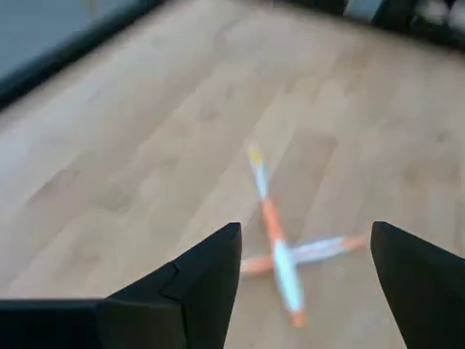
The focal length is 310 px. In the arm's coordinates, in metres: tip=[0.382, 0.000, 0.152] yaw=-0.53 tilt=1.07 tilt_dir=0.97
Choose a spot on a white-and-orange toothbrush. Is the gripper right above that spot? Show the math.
White-and-orange toothbrush: pixel (322, 250)
Going straight down, the gripper lands at: (262, 343)
Error right in the image ~ 0.049 m
Error up in the image ~ 0.074 m
Image right, in the arm's axes = (cos(yaw), sin(yaw)) = (cos(-0.53), sin(-0.53)) = (0.863, -0.506)
Image up, in the arm's axes = (-sin(yaw), cos(yaw)) = (0.506, 0.863)
Move = error right * image right + error up * image up = 0.049 * (0.863, -0.506) + 0.074 * (0.506, 0.863) = (0.080, 0.039) m
Target = tip + move = (0.382, 0.000) + (0.080, 0.039) = (0.462, 0.039) m
Distance to move = sqrt(0.080**2 + 0.039**2) = 0.089 m
Lined up (within 0.02 m)? 0.089 >= 0.02, so no
